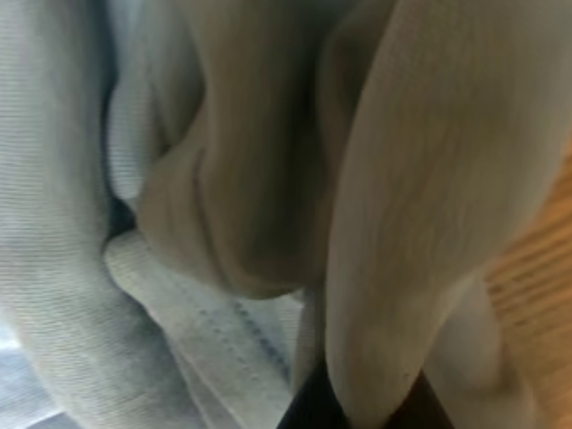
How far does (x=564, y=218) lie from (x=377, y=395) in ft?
0.263

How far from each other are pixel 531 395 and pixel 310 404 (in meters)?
0.104

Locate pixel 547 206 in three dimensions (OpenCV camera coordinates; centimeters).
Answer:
(6.3, -0.2, 12.6)

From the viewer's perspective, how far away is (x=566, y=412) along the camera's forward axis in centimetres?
15.1

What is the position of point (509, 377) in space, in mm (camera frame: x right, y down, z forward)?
(61, 44, 145)

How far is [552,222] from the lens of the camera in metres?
0.128

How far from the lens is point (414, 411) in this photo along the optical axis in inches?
2.70

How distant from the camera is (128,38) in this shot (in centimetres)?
11.5

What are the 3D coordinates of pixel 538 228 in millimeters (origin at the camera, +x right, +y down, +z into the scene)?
(62, 4, 129)

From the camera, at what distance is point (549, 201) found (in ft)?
0.412

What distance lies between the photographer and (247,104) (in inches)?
4.22

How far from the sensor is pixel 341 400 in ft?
0.240

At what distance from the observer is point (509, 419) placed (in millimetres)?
148

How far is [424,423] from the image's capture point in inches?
2.58
